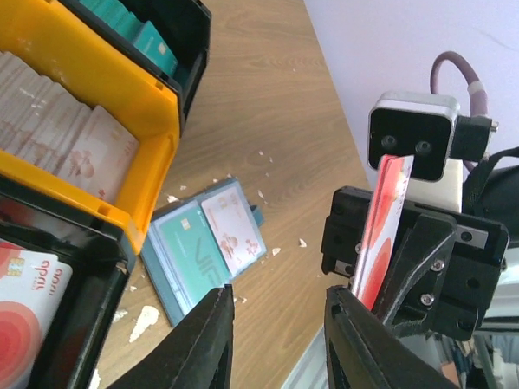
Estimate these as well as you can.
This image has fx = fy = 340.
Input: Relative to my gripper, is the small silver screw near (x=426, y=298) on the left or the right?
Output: right
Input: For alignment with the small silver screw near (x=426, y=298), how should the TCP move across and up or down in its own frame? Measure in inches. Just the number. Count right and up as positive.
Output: (3.1, -2.4)
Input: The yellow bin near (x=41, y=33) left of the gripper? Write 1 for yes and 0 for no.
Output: 1
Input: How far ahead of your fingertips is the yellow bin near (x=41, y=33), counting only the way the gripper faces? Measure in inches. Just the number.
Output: 7.3
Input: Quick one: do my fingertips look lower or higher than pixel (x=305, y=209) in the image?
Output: lower
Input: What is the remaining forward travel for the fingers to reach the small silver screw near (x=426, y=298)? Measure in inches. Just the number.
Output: 2.6
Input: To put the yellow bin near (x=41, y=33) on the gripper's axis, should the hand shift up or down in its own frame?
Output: up
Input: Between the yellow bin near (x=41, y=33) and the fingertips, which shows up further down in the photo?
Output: the fingertips
